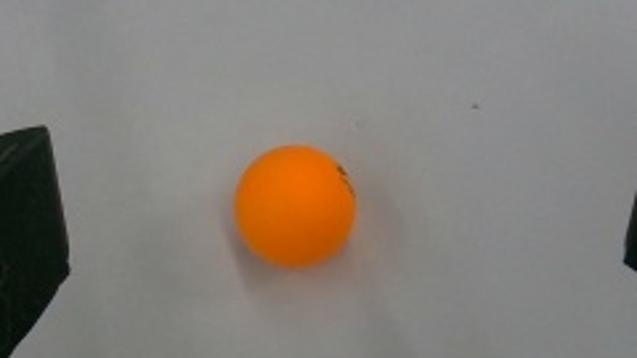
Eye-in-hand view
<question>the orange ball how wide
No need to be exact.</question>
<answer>4 centimeters</answer>
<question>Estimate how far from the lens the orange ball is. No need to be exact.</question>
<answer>18 centimeters</answer>
